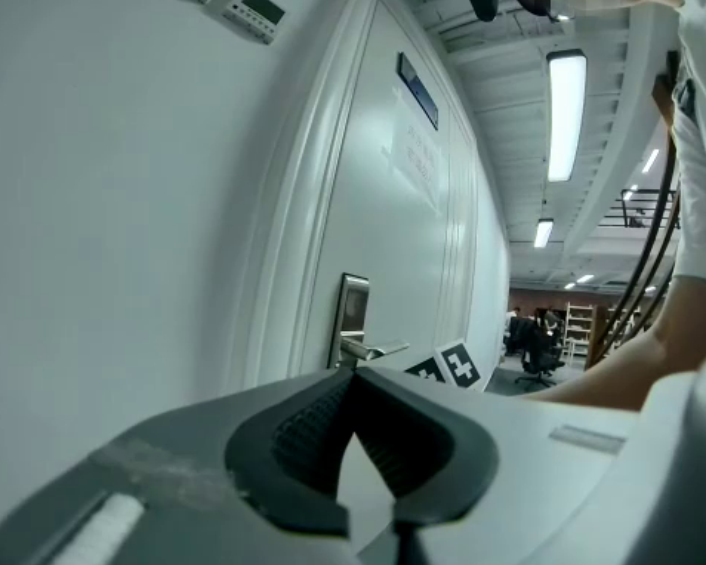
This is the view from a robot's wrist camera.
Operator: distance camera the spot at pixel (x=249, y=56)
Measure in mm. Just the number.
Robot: 189
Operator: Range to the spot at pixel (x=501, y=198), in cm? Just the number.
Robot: 232.0
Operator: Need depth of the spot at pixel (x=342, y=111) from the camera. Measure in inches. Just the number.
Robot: 13.0
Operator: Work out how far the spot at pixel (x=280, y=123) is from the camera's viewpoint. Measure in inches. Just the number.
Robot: 9.7
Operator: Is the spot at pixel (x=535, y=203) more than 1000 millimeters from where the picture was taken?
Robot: yes
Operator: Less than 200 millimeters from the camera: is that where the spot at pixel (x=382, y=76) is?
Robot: no
